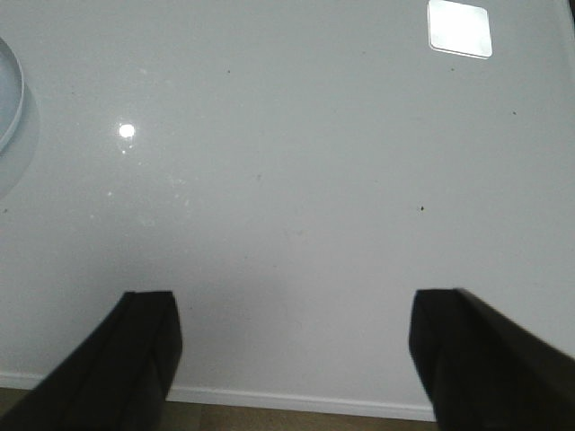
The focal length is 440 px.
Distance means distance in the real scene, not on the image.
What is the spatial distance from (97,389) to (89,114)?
0.35 m

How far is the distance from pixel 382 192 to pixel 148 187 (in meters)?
0.20

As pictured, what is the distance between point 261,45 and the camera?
0.45 meters

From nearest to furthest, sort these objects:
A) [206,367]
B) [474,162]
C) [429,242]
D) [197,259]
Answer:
[206,367] → [197,259] → [429,242] → [474,162]

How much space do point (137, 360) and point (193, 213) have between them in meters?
0.29

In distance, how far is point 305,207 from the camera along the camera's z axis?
1.260ft

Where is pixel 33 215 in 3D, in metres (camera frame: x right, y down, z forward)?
(-0.194, 0.008, 0.345)

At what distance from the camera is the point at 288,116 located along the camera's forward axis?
41.9cm

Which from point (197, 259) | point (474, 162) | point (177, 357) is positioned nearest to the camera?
point (177, 357)

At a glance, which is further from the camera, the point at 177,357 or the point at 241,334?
the point at 241,334

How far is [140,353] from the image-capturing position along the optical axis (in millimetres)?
87

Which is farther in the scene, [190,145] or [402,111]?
[402,111]

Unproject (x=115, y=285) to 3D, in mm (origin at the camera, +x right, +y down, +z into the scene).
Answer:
(-127, 61, 334)

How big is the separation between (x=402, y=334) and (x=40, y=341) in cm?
26.7

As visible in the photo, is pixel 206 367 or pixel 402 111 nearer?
pixel 206 367

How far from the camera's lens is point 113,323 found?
97 millimetres

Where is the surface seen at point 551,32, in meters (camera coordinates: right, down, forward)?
(0.314, -0.203, 0.525)

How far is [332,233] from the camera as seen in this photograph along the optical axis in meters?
0.38

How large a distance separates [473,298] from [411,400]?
0.27 meters

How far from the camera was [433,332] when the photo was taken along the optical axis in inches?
3.73

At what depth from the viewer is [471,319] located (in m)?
0.10

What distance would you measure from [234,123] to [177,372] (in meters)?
0.21

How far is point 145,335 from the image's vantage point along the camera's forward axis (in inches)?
3.64
